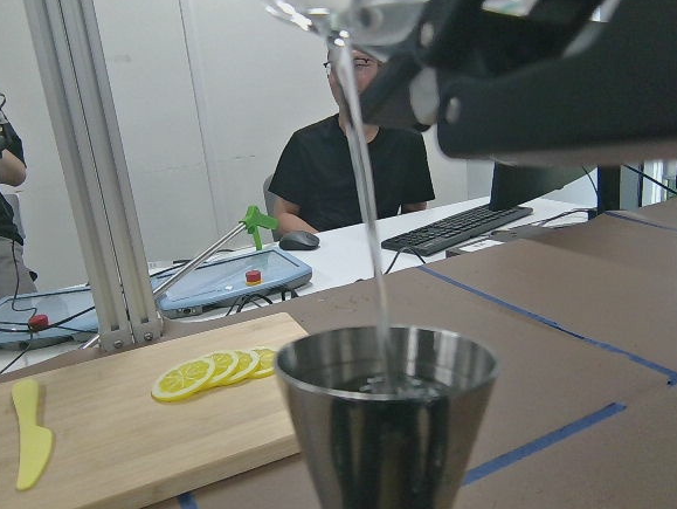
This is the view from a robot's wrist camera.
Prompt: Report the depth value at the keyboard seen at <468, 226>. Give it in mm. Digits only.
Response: 1321

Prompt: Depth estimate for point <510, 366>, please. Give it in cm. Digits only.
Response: 50.1

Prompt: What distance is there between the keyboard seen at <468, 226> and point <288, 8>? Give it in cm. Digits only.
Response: 123.8

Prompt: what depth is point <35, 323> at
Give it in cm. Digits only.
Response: 90.4

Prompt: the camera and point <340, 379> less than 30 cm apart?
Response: yes

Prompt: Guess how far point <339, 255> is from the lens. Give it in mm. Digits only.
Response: 1260

